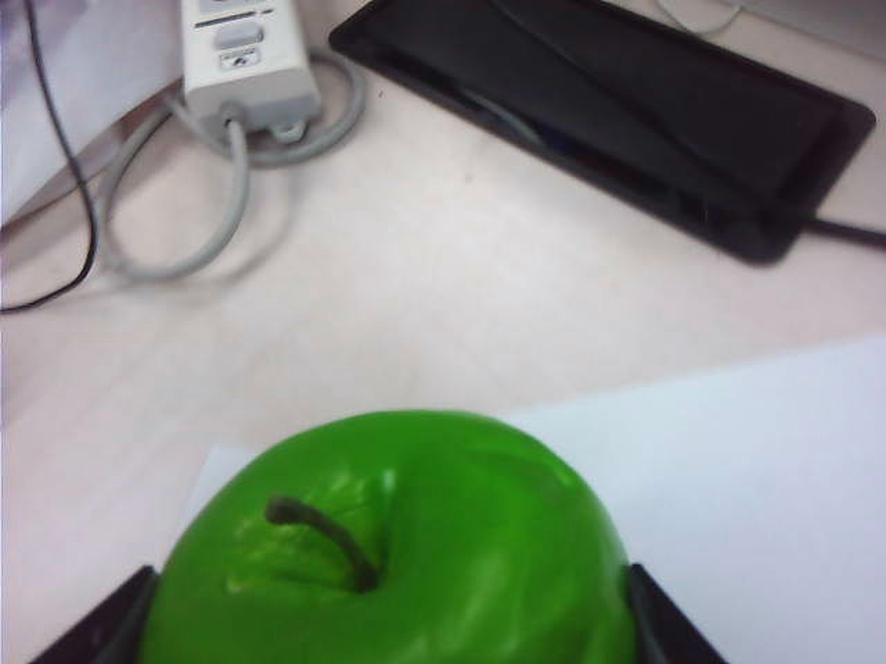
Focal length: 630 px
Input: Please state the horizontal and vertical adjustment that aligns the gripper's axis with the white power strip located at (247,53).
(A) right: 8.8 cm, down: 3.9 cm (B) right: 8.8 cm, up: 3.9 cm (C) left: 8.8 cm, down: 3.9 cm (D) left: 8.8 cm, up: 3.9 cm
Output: (D)
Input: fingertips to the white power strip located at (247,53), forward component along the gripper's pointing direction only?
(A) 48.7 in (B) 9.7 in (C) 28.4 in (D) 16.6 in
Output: (B)
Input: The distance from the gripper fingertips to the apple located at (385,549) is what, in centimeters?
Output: 0.7 cm
